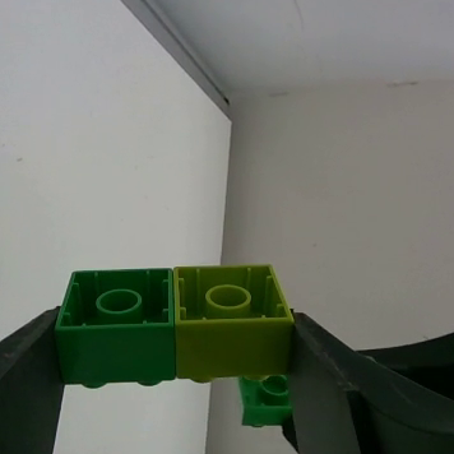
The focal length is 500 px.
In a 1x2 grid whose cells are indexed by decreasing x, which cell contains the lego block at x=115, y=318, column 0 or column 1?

Column 1.

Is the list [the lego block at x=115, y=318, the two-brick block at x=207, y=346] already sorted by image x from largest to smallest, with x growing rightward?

No.

